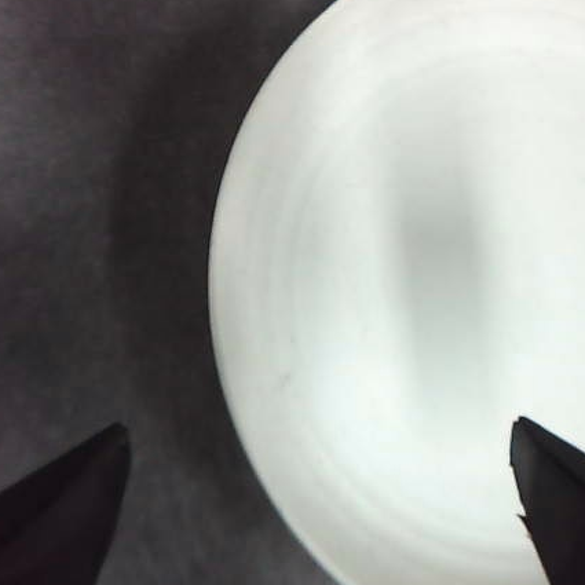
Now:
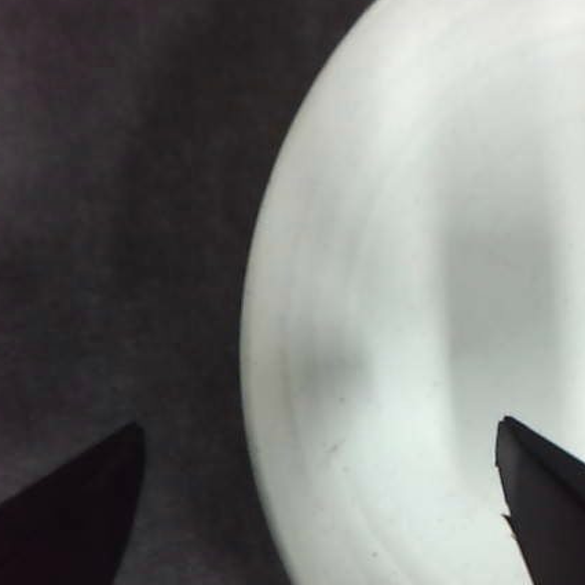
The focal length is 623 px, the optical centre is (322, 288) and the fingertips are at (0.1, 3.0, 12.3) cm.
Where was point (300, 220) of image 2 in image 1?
[254, 195]
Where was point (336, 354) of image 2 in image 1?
[287, 303]
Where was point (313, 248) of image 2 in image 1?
[265, 218]
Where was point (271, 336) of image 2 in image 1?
[232, 285]
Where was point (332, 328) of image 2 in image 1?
[283, 282]
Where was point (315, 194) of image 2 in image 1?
[266, 175]
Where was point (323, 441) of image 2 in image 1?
[278, 372]
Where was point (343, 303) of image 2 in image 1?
[291, 263]
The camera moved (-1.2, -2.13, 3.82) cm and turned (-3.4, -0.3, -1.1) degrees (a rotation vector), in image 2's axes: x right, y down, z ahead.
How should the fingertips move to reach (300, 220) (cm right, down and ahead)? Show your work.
Same point in image 1: (254, 195)
Lens distortion: small
Corrected for the turn = (254, 195) rotated by (3.4, 0.3, 1.1) degrees = (259, 156)
Shift in y = 156 - 220 = -64 px
Pixels from centre = 156 - 288 = -132 px
Depth = (focal length * move down - pixels from centre * move ahead) / shift = (623 * (-2.13) - (-132) * 3.82) / (-64) = (-1326.99 - (-504.24)) / (-64) = -822.75 / (-64) = 12.9 cm
Right of the camera = (x - centre x) * depth / focal length = (300 - 322) * 12.9 / 623 = -0.5 cm
Down from the camera = (y - centre y) * depth / focal length = (220 - 288) * 12.9 / 623 = -1.4 cm
From the fingertips = (right, down, depth) - fingertips = (-0.5, -1.4, 12.9) - (0.1, 3.0, 12.3) = (-0.6, -4.4, 0.6) cm
Between the fingers? no
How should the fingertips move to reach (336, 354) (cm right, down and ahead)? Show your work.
Same point in image 1: (287, 303)
Lens distortion: small
Corrected for the turn = (287, 303) rotated by (3.4, 0.3, 1.1) degrees = (290, 265)
Shift in y = 265 - 354 = -89 px
Pixels from centre = 265 - 288 = -23 px
Depth = (focal length * move down - pixels from centre * move ahead) / shift = (623 * (-2.13) - (-23) * 3.82) / (-89) = (-1326.99 - (-87.86)) / (-89) = -1239.13 / (-89) = 13.9 cm
Right of the camera = (x - centre x) * depth / focal length = (336 - 322) * 13.9 / 623 = 0.3 cm
Down from the camera = (y - centre y) * depth / focal length = (354 - 288) * 13.9 / 623 = 1.5 cm
From the fingertips = (right, down, depth) - fingertips = (0.3, 1.5, 13.9) - (0.1, 3.0, 12.3) = (0.2, -1.5, 1.6) cm
Between the fingers? no
